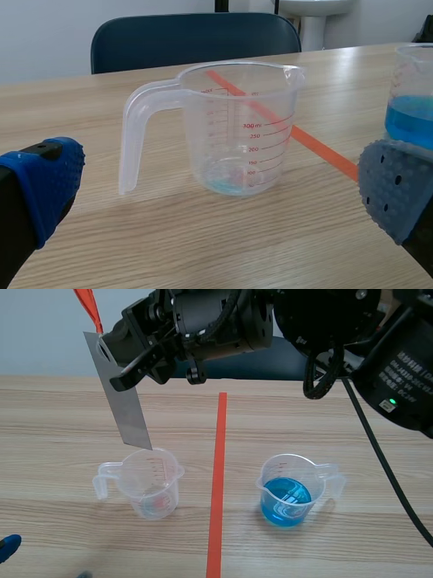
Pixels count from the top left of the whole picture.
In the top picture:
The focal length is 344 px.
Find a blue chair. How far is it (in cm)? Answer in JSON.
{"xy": [194, 40], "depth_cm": 73.5}
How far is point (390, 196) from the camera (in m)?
0.095
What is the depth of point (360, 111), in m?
0.426
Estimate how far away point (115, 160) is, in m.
0.328
